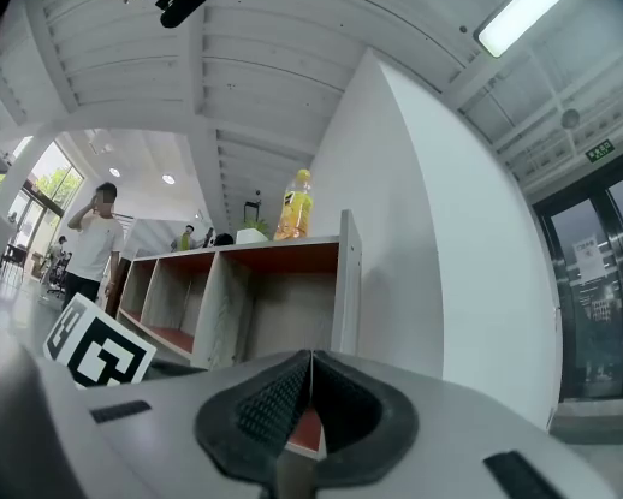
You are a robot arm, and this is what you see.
What's the distance from my viewpoint to point [247, 386]? Reply in plain English.
Looks like 60 millimetres.
How far is point [461, 278] to point [202, 128]? Reply in plain English.
I get 2263 millimetres.
How far from point [410, 241] is point [399, 355]? Reply in plain English.
Approximately 195 millimetres.
